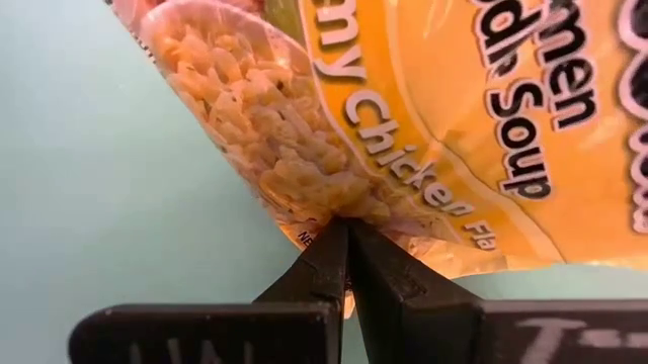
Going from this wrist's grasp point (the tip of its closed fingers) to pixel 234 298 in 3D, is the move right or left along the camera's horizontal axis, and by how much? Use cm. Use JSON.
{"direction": "left", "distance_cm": 3.7}

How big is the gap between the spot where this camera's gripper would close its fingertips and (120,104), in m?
0.097

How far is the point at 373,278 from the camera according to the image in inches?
2.97

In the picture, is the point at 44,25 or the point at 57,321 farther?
the point at 44,25

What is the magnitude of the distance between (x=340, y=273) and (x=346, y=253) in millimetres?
12

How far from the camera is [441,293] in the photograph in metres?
0.061

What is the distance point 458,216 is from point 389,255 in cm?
2.0

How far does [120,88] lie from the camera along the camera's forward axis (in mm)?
122

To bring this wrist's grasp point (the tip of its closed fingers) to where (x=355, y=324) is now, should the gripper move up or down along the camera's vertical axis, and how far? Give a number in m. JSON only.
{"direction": "down", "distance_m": 0.025}

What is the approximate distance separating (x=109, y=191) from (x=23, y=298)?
0.039m

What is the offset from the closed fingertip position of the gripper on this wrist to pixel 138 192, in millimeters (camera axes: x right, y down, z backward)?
(-72, -15, -1)

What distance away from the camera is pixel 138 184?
111 mm

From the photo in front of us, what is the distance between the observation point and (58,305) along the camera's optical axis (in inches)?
3.87

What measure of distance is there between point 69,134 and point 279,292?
104 mm

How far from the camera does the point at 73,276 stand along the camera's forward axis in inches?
3.98

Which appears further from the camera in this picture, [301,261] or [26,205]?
[26,205]

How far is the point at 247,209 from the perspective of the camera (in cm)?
10.9

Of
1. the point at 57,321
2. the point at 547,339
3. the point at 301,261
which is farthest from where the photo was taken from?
the point at 57,321

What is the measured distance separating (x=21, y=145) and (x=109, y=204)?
3.9 centimetres

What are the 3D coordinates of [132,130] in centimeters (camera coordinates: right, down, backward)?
(-6.8, -1.8, -11.7)

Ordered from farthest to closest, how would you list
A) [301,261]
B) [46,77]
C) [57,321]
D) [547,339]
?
[46,77] > [57,321] > [301,261] > [547,339]

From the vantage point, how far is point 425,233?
0.091 meters

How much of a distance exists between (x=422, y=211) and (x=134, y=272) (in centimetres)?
8.8

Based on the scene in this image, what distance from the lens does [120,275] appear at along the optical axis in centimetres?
10.2

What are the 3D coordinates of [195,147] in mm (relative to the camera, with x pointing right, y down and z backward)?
(-45, -13, -116)

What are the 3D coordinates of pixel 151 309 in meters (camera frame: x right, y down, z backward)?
(-0.018, 0.014, -0.035)
